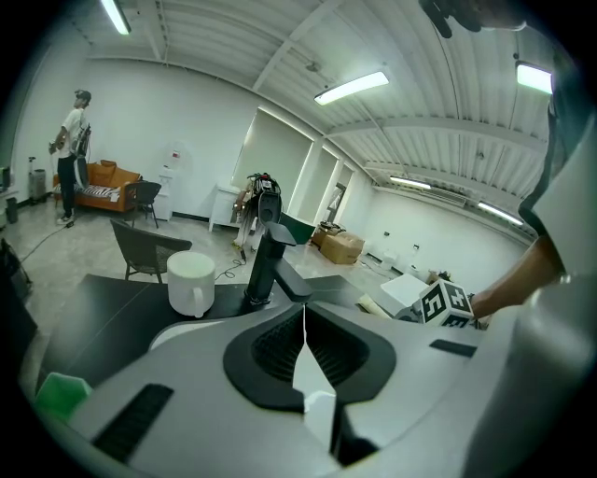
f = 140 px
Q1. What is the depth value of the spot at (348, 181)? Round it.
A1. approximately 15 feet

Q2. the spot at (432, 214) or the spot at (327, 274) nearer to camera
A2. the spot at (327, 274)

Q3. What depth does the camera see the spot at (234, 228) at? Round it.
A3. approximately 9 feet

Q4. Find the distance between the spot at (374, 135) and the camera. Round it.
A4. approximately 8 feet

